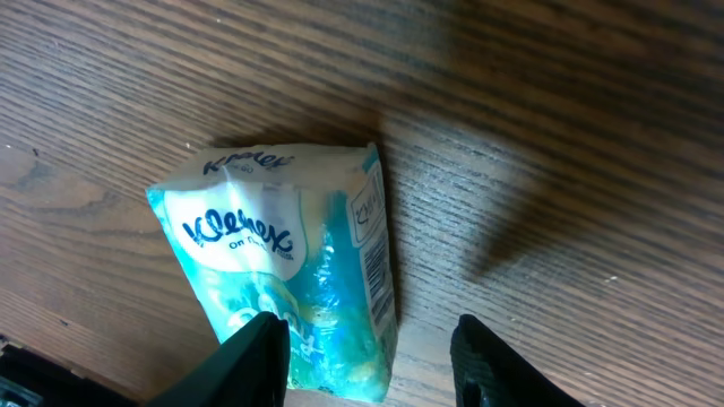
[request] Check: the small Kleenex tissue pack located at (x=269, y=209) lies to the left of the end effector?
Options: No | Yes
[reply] Yes
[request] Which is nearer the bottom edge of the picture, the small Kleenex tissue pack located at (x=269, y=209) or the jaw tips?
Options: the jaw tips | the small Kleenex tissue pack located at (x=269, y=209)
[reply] the jaw tips
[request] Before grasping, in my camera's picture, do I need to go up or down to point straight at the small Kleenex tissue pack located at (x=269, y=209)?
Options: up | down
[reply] up
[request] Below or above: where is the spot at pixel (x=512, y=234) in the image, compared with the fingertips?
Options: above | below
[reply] above
